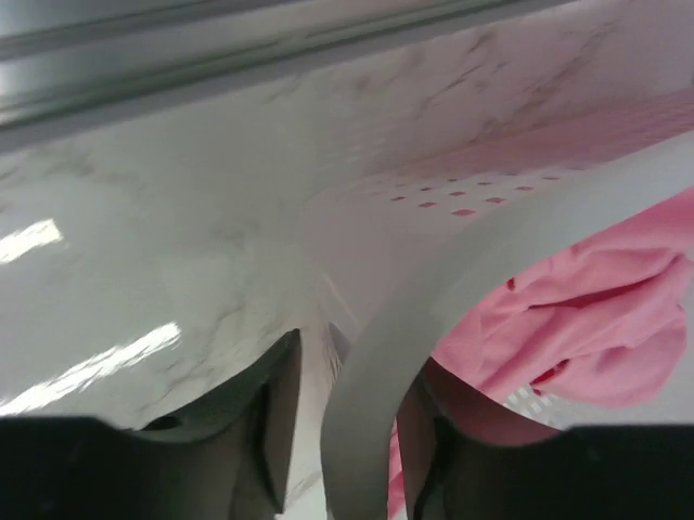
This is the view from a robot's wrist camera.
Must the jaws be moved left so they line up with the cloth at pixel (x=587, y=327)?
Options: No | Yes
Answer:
No
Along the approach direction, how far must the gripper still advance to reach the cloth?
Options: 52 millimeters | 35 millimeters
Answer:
35 millimeters
